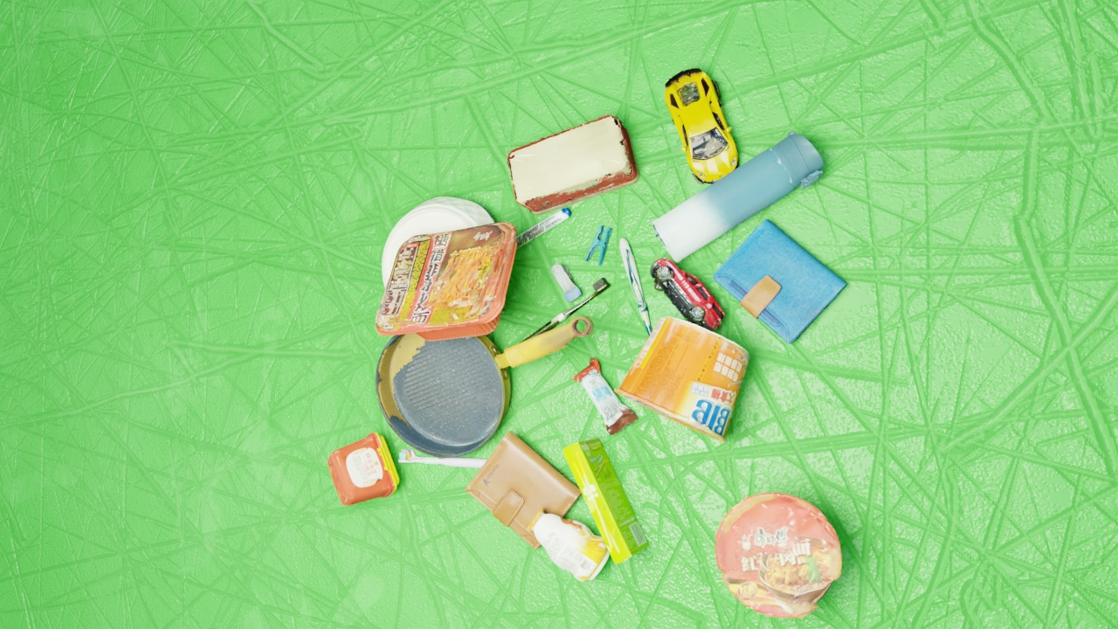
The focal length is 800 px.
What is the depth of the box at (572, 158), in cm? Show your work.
Edges: (512, 185), (631, 144)
Real size ≈ 17.3 cm
Size in the image = √((631 − 512)² + (185 − 144)²) = 126 px
Depth = focal length × real size / size in the image = 800 × 17.3 / 126 = 109.8 cm
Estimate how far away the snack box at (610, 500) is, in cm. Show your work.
Edges: (579, 442), (631, 557)
Real size ≈ 16.3 cm
Size in the image = √((631 − 579)² + (557 − 442)²) = 126 px
Depth = focal length × real size / size in the image = 800 × 16.3 / 126 = 103.5 cm
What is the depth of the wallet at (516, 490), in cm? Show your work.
Edges: (491, 454), (563, 515)
Real size ≈ 13.0 cm
Size in the image = √((563 − 491)² + (515 − 454)²) = 94 px
Depth = focal length × real size / size in the image = 800 × 13.0 / 94 = 110.6 cm
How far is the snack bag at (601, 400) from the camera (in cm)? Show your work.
Edges: (590, 358), (632, 422)
Real size ≈ 10.3 cm
Size in the image = √((632 − 590)² + (422 − 358)²) = 77 px
Depth = focal length × real size / size in the image = 800 × 10.3 / 77 = 107.0 cm
